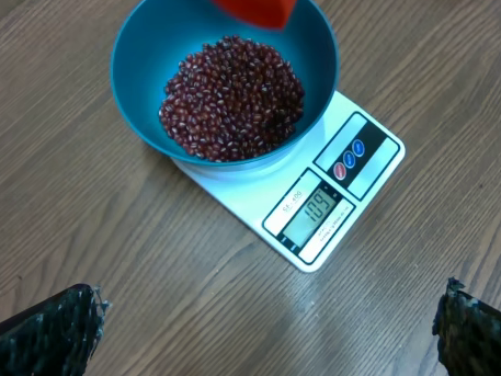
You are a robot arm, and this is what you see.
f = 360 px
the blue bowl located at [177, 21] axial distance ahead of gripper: 260 mm
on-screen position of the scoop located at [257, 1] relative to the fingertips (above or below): Above
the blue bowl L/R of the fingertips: Left
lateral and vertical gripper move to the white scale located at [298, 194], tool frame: 23 mm right, 77 mm down
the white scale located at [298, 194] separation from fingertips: 220 mm
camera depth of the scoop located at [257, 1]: 217 mm
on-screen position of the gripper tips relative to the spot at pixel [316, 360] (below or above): Above
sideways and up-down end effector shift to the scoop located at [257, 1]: 9 mm left, 75 mm up
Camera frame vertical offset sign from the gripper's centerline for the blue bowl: Up
